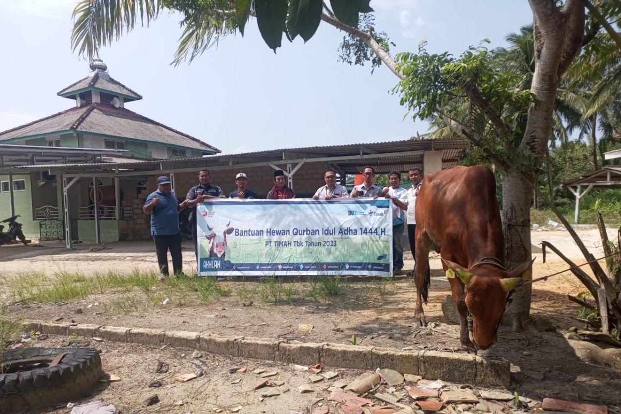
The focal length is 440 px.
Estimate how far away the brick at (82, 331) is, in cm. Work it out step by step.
Endpoints: (68, 330), (98, 330)
Real size ≈ 32.1 cm
Apparent size = 98 − 68 = 30 px
Depth = focal length × real size / apparent size = 440 × 32.1 / 30 = 470.8 cm
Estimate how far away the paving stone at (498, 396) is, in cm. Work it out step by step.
Endpoints: (478, 393), (514, 396)
Real size ≈ 26.2 cm
Apparent size = √((514 − 478)² + (396 − 393)²) = 36 px
Depth = focal length × real size / apparent size = 440 × 26.2 / 36 = 320.2 cm
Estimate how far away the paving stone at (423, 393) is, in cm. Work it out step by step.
Endpoints: (407, 393), (438, 393)
Real size ≈ 22.7 cm
Apparent size = 438 − 407 = 31 px
Depth = focal length × real size / apparent size = 440 × 22.7 / 31 = 322.2 cm
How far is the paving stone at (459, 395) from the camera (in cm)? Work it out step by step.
Endpoints: (439, 397), (477, 397)
Real size ≈ 27.4 cm
Apparent size = 477 − 439 = 38 px
Depth = focal length × real size / apparent size = 440 × 27.4 / 38 = 317.3 cm
